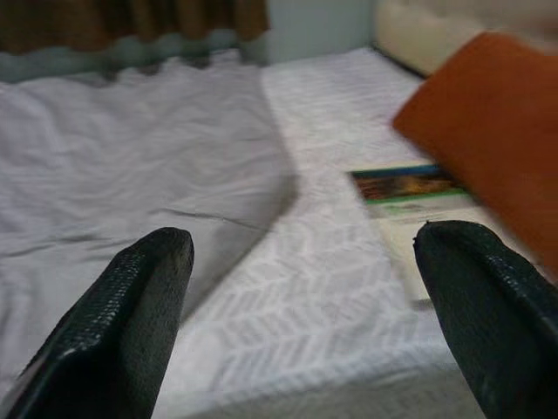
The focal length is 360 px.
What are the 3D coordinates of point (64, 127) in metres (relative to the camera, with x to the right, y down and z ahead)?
(-0.492, -0.184, 0.791)

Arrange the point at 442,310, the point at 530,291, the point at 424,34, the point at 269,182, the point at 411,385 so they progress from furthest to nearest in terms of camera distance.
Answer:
the point at 424,34 → the point at 269,182 → the point at 411,385 → the point at 442,310 → the point at 530,291

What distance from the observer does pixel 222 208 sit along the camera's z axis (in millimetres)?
475

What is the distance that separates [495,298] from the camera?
0.213ft

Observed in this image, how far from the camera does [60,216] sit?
0.55 meters

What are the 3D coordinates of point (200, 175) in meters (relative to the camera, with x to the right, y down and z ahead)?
(-0.143, -0.059, 0.616)

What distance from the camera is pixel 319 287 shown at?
1.426 ft

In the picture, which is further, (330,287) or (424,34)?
(424,34)

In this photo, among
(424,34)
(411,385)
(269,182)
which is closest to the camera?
(411,385)

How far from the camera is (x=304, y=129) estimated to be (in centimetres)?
77.2

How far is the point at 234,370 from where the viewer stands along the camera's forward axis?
0.37 m

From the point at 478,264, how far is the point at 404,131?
68.2 centimetres

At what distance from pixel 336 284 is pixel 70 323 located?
0.40 m

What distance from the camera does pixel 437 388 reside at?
1.359ft

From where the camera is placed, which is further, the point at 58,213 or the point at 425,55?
the point at 425,55

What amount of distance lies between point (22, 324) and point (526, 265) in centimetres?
43.5

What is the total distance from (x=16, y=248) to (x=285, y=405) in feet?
1.29

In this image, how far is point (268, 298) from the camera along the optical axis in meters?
0.43

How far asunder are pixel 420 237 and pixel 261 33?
40.33 inches

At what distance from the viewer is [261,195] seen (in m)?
0.51

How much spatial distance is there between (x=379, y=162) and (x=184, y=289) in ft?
1.94

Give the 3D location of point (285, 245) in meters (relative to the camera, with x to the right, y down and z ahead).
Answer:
(0.006, 0.051, 0.492)
